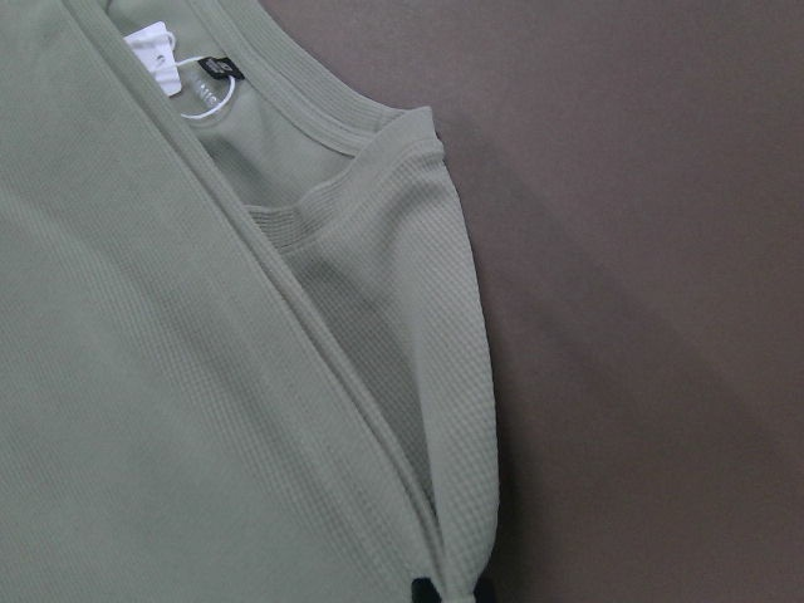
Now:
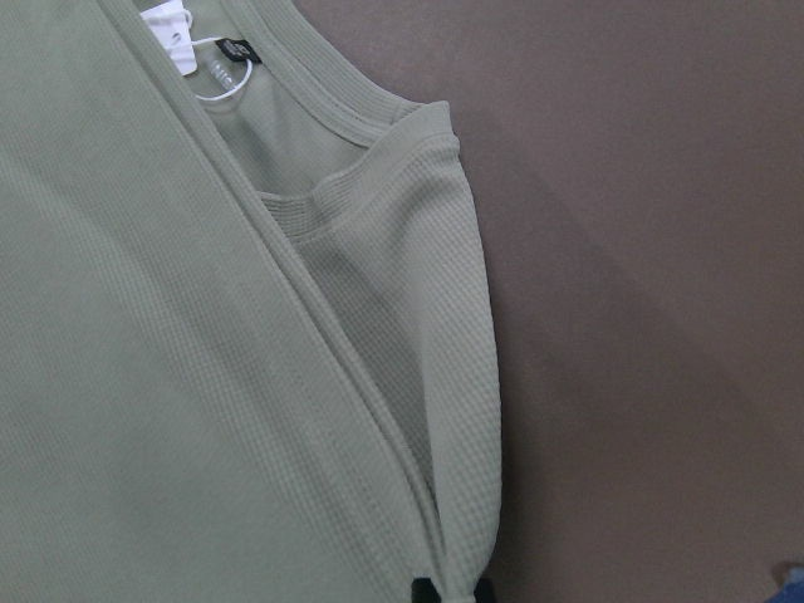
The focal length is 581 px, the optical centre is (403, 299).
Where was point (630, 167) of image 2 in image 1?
[680, 219]
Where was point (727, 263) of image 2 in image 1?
[788, 320]
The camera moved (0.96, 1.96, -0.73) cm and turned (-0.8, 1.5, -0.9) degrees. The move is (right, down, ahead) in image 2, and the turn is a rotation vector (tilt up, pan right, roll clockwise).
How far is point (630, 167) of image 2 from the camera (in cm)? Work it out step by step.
Match in image 1: (680, 219)
Lens distortion: small
Corrected for the turn = (680, 219) rotated by (0.8, -1.5, 0.9) degrees = (663, 216)
Disparity in y = 216 - 167 = 49 px
Pixels from centre = 216 - 299 = -83 px
Depth = (focal length * move down - pixels from centre * move ahead) / disparity = (581 * 1.96 - (-83) * (-0.73)) / 49 = (1138.76 - 60.59) / 49 = 1078.17 / 49 = 22.0 cm
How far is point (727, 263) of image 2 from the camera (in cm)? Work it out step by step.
Match in image 1: (788, 320)
Lens distortion: small
Corrected for the turn = (788, 320) rotated by (0.8, -1.5, 0.9) degrees = (766, 317)
Disparity in y = 317 - 263 = 54 px
Pixels from centre = 317 - 299 = 18 px
Depth = (focal length * move down - pixels from centre * move ahead) / disparity = (581 * 1.96 - 18 * (-0.73)) / 54 = (1138.76 - (-13.14)) / 54 = 1151.9 / 54 = 21.3 cm
